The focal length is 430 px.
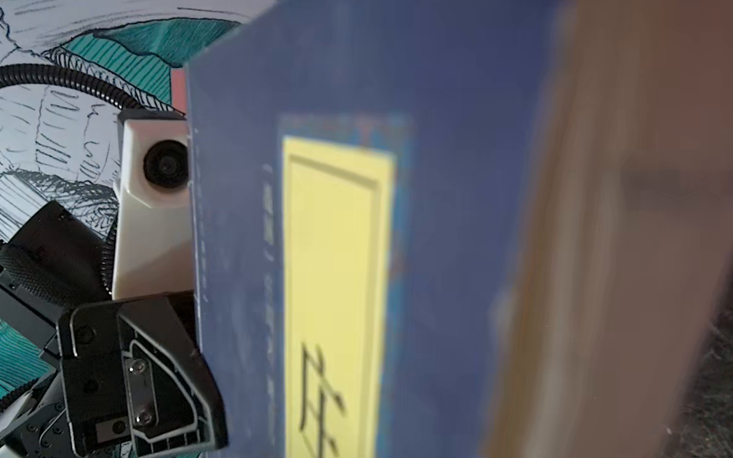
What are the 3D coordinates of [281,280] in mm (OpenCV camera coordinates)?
(-15, 8, 70)

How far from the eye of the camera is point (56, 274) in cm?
21.2

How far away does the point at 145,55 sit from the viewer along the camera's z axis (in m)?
0.492

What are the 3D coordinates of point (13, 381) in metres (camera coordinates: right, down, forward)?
(-0.537, 0.215, 0.546)

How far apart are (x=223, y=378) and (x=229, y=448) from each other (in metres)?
0.022

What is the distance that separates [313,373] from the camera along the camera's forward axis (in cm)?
6.3

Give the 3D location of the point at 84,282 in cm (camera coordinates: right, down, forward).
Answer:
(-16.2, 2.8, 21.9)

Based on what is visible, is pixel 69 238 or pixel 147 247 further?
pixel 69 238

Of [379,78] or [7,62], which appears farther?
[7,62]

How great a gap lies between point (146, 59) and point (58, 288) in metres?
0.368

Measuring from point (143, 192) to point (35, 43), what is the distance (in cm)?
44.2

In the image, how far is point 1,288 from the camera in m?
0.206

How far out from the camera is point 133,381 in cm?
16.1

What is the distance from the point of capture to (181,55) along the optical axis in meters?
0.503

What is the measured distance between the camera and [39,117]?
471 millimetres

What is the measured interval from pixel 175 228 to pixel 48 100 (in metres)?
0.435

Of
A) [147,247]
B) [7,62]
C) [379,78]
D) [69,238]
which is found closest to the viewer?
[379,78]

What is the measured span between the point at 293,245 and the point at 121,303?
14.0cm

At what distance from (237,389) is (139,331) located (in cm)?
7.1

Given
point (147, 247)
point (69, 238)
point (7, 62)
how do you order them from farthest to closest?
point (7, 62) → point (69, 238) → point (147, 247)

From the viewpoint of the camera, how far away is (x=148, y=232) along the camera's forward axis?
0.587ft

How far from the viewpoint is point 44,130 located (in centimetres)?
47.6
